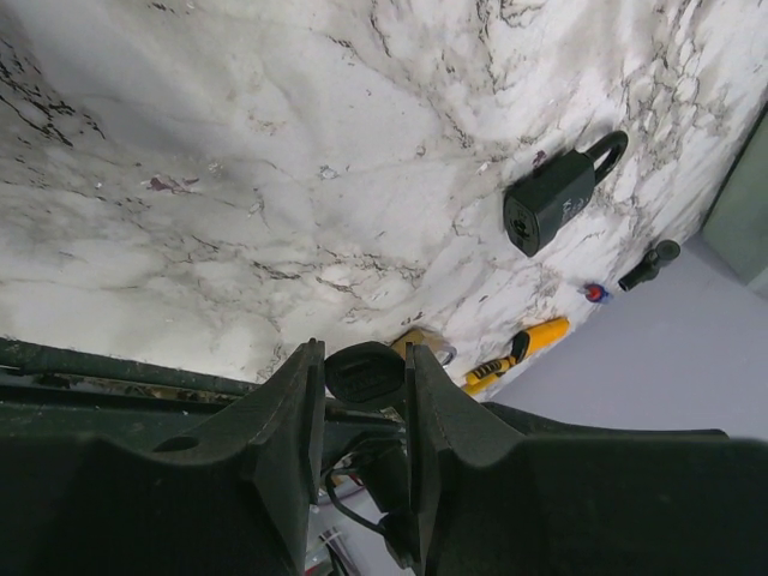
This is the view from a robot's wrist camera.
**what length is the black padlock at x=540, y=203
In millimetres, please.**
83 millimetres

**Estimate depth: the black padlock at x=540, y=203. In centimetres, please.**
26.2 centimetres

